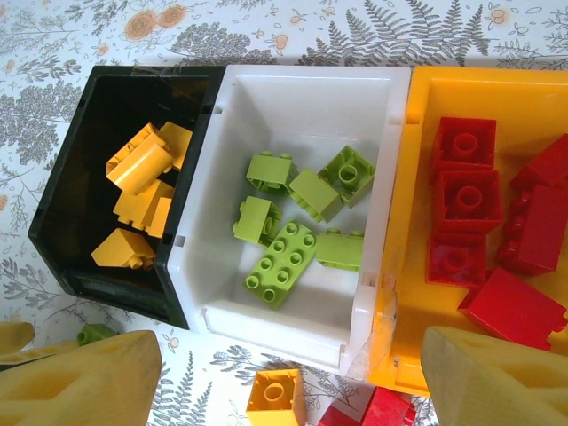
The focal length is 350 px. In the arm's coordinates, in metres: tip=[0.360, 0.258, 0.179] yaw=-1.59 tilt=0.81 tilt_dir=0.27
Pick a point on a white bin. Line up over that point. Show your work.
White bin: pixel (304, 113)
Spot straight below the gripper: (346, 337)
Gap right in the picture ~ -0.020 m
Gap up in the picture ~ 0.154 m
Picture right, in the arm's axes = (cos(yaw), sin(yaw)) = (cos(-1.59), sin(-1.59)) = (-0.019, -1.000)
Picture up, in the arm's axes = (-sin(yaw), cos(yaw)) = (1.000, -0.019)
Move = gap right * picture right + gap up * picture up = -0.020 * (-0.019, -1.000) + 0.154 * (1.000, -0.019) = (0.154, 0.017) m
Target = tip + move = (0.360, 0.258) + (0.154, 0.017) = (0.514, 0.275) m
Distance to move = sqrt(0.154**2 + 0.017**2) = 0.155 m
Lined up before the move (within 0.02 m)? 0.155 >= 0.02, so no
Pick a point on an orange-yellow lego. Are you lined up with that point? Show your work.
Orange-yellow lego: pixel (125, 248)
Spot straight below the gripper: (346, 337)
Gap right in the picture ~ -0.170 m
Gap up in the picture ~ 0.067 m
Picture right, in the arm's axes = (cos(yaw), sin(yaw)) = (cos(-1.59), sin(-1.59)) = (-0.019, -1.000)
Picture up, in the arm's axes = (-sin(yaw), cos(yaw)) = (1.000, -0.019)
Move = gap right * picture right + gap up * picture up = -0.170 * (-0.019, -1.000) + 0.067 * (1.000, -0.019) = (0.070, 0.169) m
Target = tip + move = (0.360, 0.258) + (0.070, 0.169) = (0.430, 0.427) m
Distance to move = sqrt(0.070**2 + 0.169**2) = 0.183 m
Lined up (within 0.02 m)? 0.183 >= 0.02, so no
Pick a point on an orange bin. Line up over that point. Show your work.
Orange bin: pixel (527, 101)
Spot straight below the gripper: (346, 337)
Gap right in the picture ~ 0.111 m
Gap up in the picture ~ 0.121 m
Picture right, in the arm's axes = (cos(yaw), sin(yaw)) = (cos(-1.59), sin(-1.59)) = (-0.019, -1.000)
Picture up, in the arm's axes = (-sin(yaw), cos(yaw)) = (1.000, -0.019)
Move = gap right * picture right + gap up * picture up = 0.111 * (-0.019, -1.000) + 0.121 * (1.000, -0.019) = (0.119, -0.113) m
Target = tip + move = (0.360, 0.258) + (0.119, -0.113) = (0.479, 0.145) m
Distance to move = sqrt(0.119**2 + (-0.113)**2) = 0.164 m
Lined up before the move (within 0.02 m)? 0.164 >= 0.02, so no
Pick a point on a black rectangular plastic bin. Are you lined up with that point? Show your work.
Black rectangular plastic bin: pixel (122, 98)
Spot straight below the gripper: (346, 337)
Gap right in the picture ~ -0.173 m
Gap up in the picture ~ 0.191 m
Picture right, in the arm's axes = (cos(yaw), sin(yaw)) = (cos(-1.59), sin(-1.59)) = (-0.019, -1.000)
Picture up, in the arm's axes = (-sin(yaw), cos(yaw)) = (1.000, -0.019)
Move = gap right * picture right + gap up * picture up = -0.173 * (-0.019, -1.000) + 0.191 * (1.000, -0.019) = (0.194, 0.169) m
Target = tip + move = (0.360, 0.258) + (0.194, 0.169) = (0.554, 0.427) m
Distance to move = sqrt(0.194**2 + 0.169**2) = 0.257 m
Lined up (within 0.02 m)? 0.257 >= 0.02, so no
